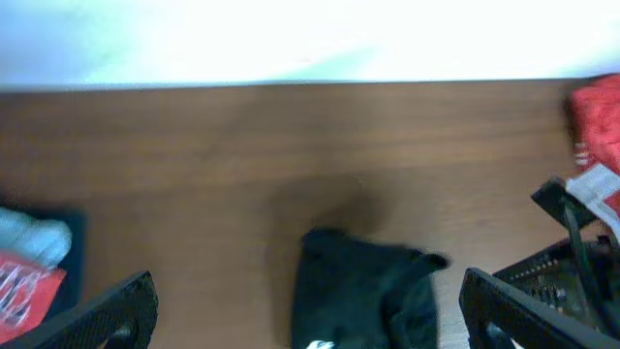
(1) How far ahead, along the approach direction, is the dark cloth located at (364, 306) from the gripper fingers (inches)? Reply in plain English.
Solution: The remaining forward travel before the fingers are even with the dark cloth located at (364, 306) is 7.3 inches.
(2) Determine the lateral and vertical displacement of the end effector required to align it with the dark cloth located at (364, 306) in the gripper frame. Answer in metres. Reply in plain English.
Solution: To line the gripper up with the dark cloth located at (364, 306) in its own frame, it should move 0.062 metres to the right and 0.222 metres down.
